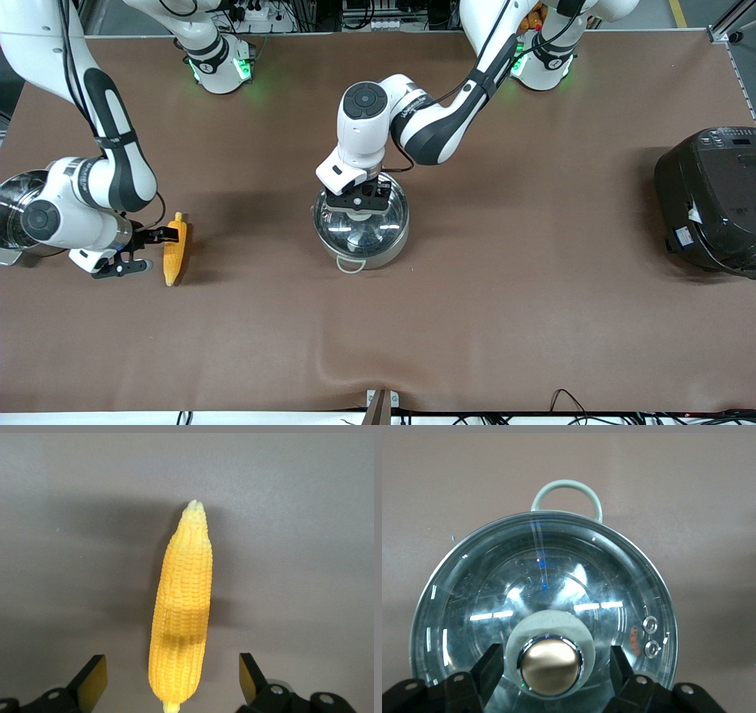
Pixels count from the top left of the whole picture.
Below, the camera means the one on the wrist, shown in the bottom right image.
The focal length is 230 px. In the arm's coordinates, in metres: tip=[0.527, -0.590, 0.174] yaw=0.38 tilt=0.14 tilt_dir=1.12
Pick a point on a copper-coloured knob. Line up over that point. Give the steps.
Copper-coloured knob: at (549, 666)
Spot straight below the gripper: (556, 660)
Gap right in the picture ≈ -0.005 m
Gap up in the picture ≈ 0.003 m
Picture right, in the arm's axes = (cos(yaw), sin(yaw)) = (cos(0.38), sin(0.38)) = (0.929, 0.371)
Picture up, in the arm's axes = (-sin(yaw), cos(yaw)) = (-0.371, 0.929)
Move = gap right · picture right + gap up · picture up = -0.005 · (0.929, 0.371) + 0.003 · (-0.371, 0.929) = (-0.006, 0.001) m
Goal = tip + move = (0.527, -0.590) + (-0.006, 0.001) = (0.521, -0.589) m
Distance to move = √((-0.006)² + 0.001²) = 0.006 m
Lined up to begin with (within 0.02 m)? 0.006 < 0.02, so yes
